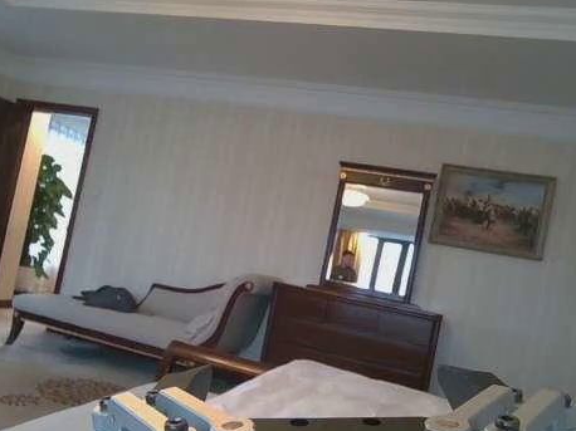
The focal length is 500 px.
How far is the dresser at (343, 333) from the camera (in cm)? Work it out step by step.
Physical size ≈ 110.1 cm
Opposite edges: (268, 321), (434, 349)
Size in pixels = √((434 - 268)² + (349 - 321)²) = 168 px
Depth = focal length × physical size / size in pixels = 500 × 110.1 / 168 = 327.7 cm
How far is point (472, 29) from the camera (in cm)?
268.6
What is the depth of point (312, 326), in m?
3.294
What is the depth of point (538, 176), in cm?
343.2
